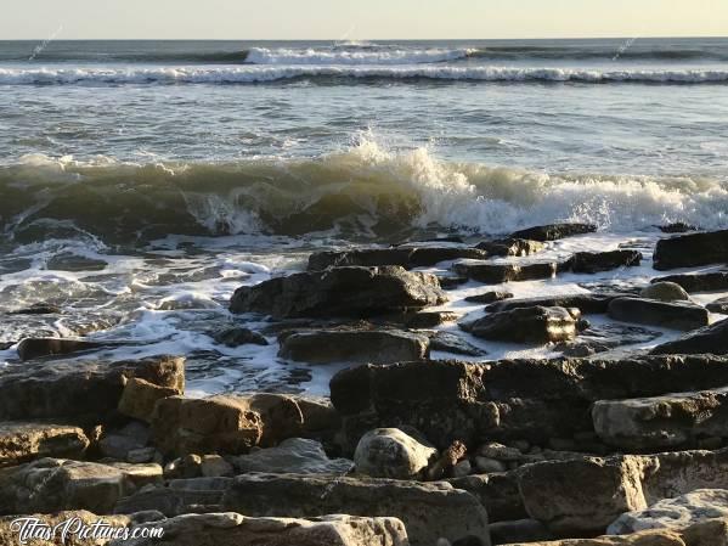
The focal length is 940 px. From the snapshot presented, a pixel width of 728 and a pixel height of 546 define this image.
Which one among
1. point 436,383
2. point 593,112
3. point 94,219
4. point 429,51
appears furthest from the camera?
point 429,51

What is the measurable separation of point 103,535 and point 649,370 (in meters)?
2.74

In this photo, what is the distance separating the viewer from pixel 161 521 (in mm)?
3039

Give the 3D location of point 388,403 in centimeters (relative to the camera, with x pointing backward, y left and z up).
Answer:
(-438, -11, -60)

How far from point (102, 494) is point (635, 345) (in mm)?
3680

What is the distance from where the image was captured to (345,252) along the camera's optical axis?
822 centimetres

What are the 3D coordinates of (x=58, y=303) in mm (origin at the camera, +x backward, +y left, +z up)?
(-7564, 2449, -244)

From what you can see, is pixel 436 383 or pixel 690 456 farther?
pixel 436 383

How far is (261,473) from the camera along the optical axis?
3682 millimetres

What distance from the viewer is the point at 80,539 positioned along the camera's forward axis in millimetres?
3083

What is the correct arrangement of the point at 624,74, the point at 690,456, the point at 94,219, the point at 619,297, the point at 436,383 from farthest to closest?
1. the point at 624,74
2. the point at 94,219
3. the point at 619,297
4. the point at 436,383
5. the point at 690,456

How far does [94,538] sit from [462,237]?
7.74m

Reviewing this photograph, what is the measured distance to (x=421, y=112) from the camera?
19.4 m

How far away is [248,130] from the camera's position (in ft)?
53.3

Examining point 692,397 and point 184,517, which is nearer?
point 184,517

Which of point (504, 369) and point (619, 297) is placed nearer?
point (504, 369)

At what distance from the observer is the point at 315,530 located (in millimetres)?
2840

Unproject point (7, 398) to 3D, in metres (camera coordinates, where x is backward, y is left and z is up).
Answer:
(-4.72, 1.78, -0.63)

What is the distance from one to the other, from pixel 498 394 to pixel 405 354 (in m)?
1.17

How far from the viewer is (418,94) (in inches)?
968

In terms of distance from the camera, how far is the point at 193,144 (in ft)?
48.2

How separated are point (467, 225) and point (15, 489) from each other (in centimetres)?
812

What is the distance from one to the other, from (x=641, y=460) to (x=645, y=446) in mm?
476
